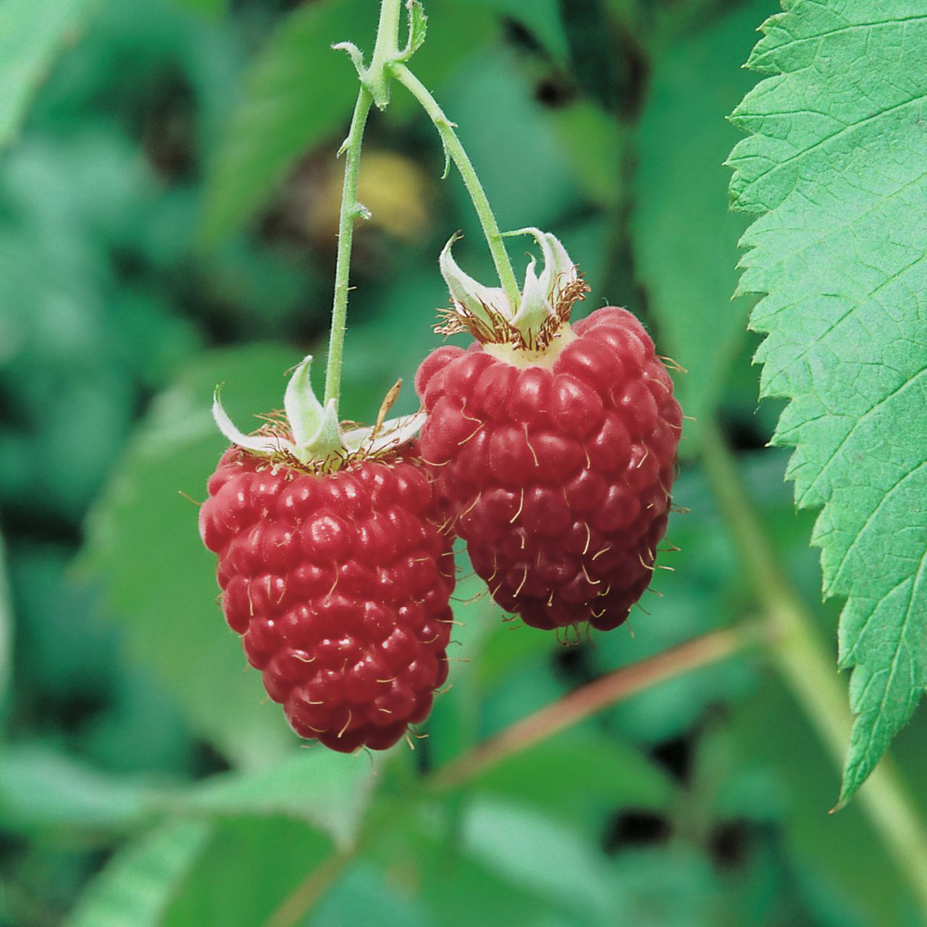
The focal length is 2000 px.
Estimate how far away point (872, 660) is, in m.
0.128
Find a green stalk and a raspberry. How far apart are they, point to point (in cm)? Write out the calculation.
Green stalk: at (346, 247), depth: about 14.7 cm
Raspberry: at (557, 466), depth: about 14.5 cm
Difference across the image: about 2.2 cm
Depth difference = 14.7 - 14.5 = 0.2 cm
Straight-line distance = sqrt(difference across the image^2 + depth difference^2) = sqrt(2.2^2 + 0.2^2) = 2.2 cm
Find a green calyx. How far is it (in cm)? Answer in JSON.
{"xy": [316, 429], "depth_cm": 15.6}
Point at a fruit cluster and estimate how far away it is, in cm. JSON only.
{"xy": [474, 477], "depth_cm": 14.7}
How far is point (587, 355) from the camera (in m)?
0.147
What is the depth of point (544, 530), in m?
0.146
